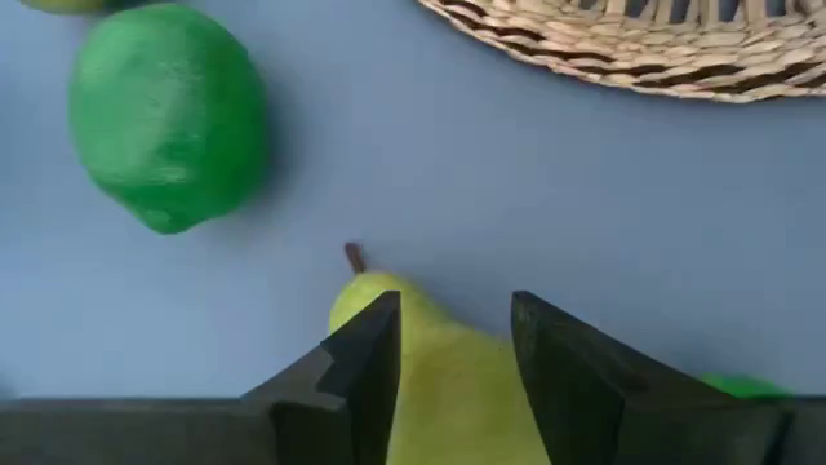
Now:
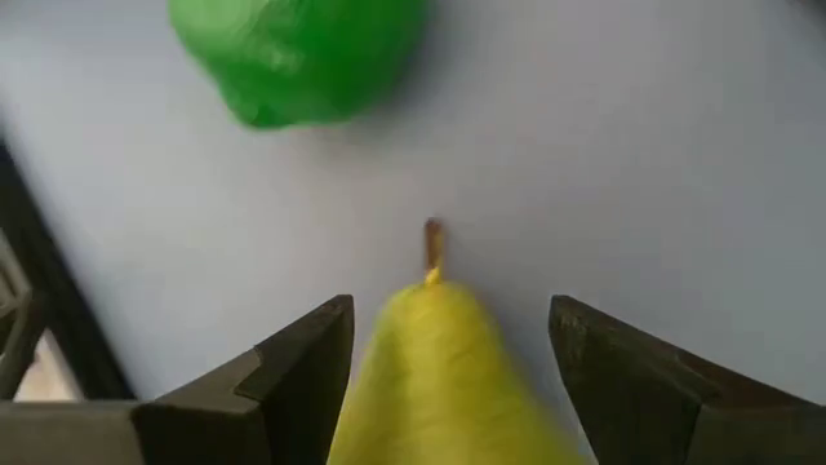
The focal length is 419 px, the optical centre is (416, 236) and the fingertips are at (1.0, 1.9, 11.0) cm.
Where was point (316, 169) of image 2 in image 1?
[222, 251]
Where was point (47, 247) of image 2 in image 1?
out of view
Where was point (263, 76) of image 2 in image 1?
[165, 192]
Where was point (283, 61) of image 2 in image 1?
[178, 176]
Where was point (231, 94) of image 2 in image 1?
[143, 213]
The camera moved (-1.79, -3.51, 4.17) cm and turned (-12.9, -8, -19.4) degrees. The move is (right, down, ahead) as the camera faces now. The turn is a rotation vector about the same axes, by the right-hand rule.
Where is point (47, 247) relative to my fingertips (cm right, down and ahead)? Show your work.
In image 1: out of view, so can't triangulate
Depth ≈ 19.3 cm
Right of the camera ≈ -17.3 cm
Down from the camera ≈ 0.5 cm
Offset = (right, down, depth) − fingertips = (-17.3, 0.5, 19.3) − (1.0, 1.9, 11.0) = (-18.3, -1.4, 8.3) cm
Between the fingers? no
